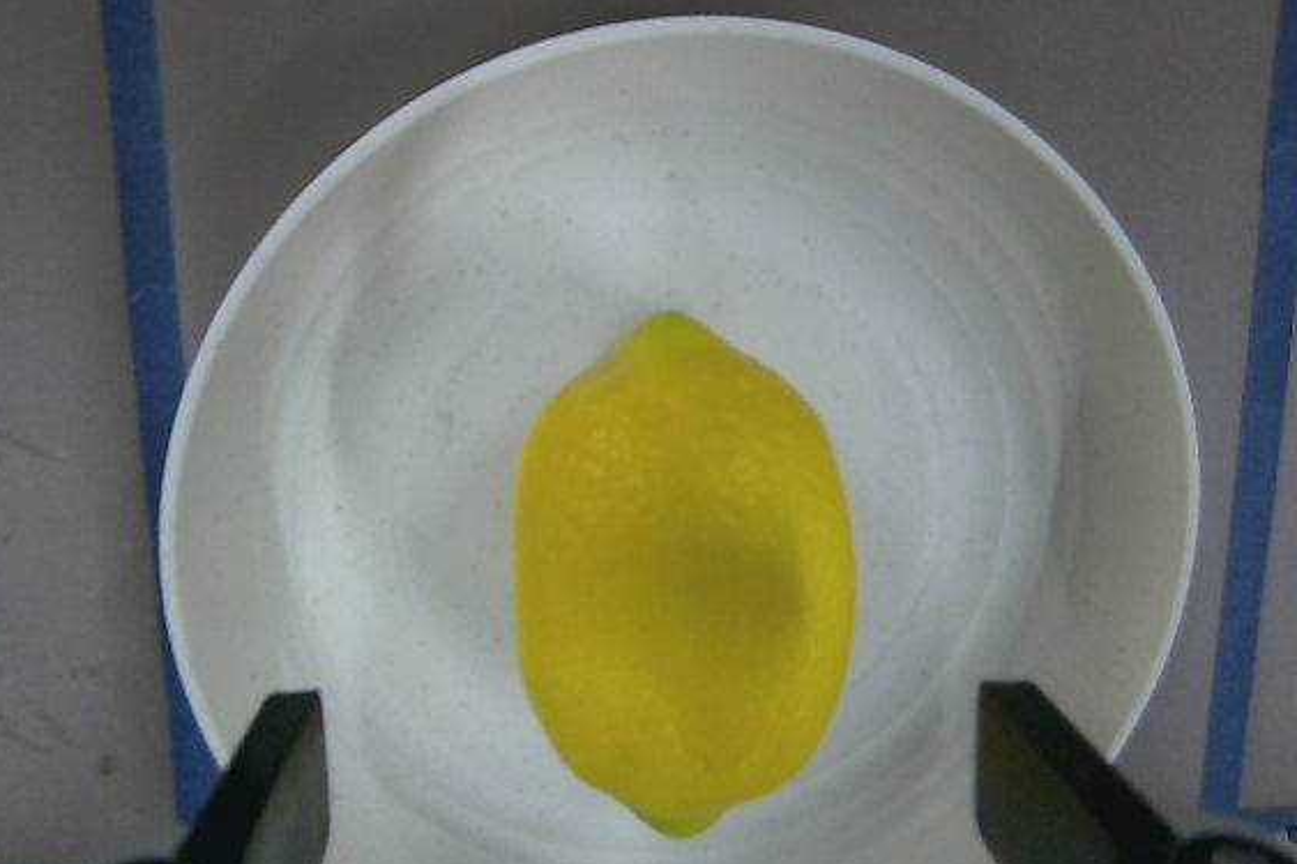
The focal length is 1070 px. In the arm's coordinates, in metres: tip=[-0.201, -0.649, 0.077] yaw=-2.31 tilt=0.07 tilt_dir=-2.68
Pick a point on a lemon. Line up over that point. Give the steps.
Lemon: at (685, 567)
Spot straight below the gripper: (635, 680)
Gap right in the image ≈ 0.008 m
Gap up in the image ≈ 0.018 m
Image right, in the arm's axes = (cos(yaw), sin(yaw)) = (cos(-2.31), sin(-2.31)) = (-0.674, -0.739)
Image up, in the arm's axes = (-sin(yaw), cos(yaw)) = (0.739, -0.674)
Move = gap right * image right + gap up * image up = 0.008 * (-0.674, -0.739) + 0.018 * (0.739, -0.674) = (0.008, -0.018) m
New position = tip + move = (-0.201, -0.649) + (0.008, -0.018) = (-0.193, -0.667) m
Distance to move = sqrt(0.008^2 + (-0.018)^2) = 0.01970 m
Lined up to begin with (within 0.02 m)? 0.01970 < 0.02, so yes
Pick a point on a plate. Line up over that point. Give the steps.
Plate: at (786, 185)
Spot straight below the gripper: (635, 680)
Gap right in the image ≈ 0.037 m
Gap up in the image ≈ 0.076 m
Image right, in the arm's axes = (cos(yaw), sin(yaw)) = (cos(-2.31), sin(-2.31)) = (-0.674, -0.739)
Image up, in the arm's axes = (-sin(yaw), cos(yaw)) = (0.739, -0.674)
Move = gap right * image right + gap up * image up = 0.037 * (-0.674, -0.739) + 0.076 * (0.739, -0.674) = (0.031, -0.079) m
New position = tip + move = (-0.201, -0.649) + (0.031, -0.079) = (-0.170, -0.728) m
Distance to move = sqrt(0.031^2 + (-0.079)^2) = 0.085 m
Lined up to begin with (within 0.02 m)? 0.085 >= 0.02, so no
